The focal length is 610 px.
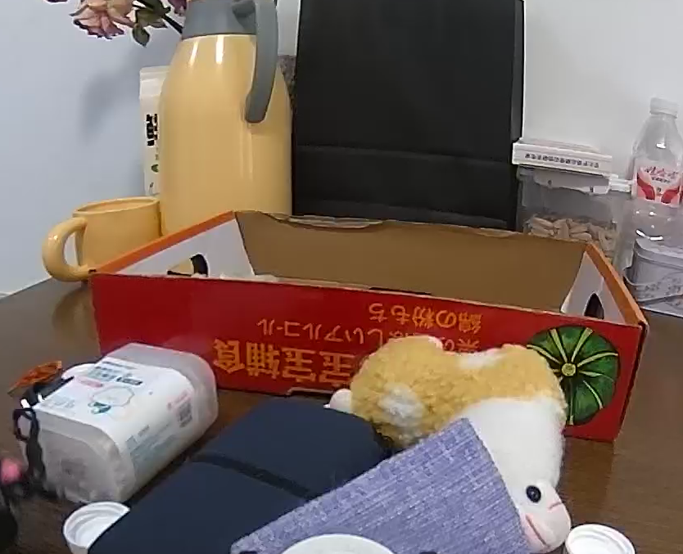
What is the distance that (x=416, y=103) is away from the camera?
2.142 ft

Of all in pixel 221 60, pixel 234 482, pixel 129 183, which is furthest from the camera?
pixel 129 183

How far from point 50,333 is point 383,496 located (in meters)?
0.38

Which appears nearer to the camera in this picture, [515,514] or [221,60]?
[515,514]

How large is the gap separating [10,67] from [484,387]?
112.2 cm

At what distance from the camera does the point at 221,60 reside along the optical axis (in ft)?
1.89

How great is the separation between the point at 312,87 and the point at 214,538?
1.955ft

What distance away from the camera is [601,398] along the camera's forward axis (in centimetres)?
30.4

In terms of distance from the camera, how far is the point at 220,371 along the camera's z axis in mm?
361

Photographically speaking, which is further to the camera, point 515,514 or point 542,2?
point 542,2

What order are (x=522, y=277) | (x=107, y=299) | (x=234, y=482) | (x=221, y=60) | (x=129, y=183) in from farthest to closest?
(x=129, y=183), (x=221, y=60), (x=522, y=277), (x=107, y=299), (x=234, y=482)

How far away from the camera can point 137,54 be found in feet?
2.95

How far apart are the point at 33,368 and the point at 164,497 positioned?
0.683 ft

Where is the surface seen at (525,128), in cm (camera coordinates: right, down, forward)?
(22.3, -19.3, 71.9)

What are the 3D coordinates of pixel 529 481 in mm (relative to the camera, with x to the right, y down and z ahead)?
(71, 74, 209)

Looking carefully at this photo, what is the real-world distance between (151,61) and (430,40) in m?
0.48

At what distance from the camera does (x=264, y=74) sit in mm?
549

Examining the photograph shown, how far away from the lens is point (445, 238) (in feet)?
1.76

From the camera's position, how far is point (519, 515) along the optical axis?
0.656 feet

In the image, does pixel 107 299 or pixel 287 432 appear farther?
pixel 107 299

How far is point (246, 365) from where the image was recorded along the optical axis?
0.35 meters

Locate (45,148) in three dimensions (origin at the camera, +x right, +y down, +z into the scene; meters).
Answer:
(-0.532, -0.261, 1.013)

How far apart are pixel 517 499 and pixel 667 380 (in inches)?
10.69
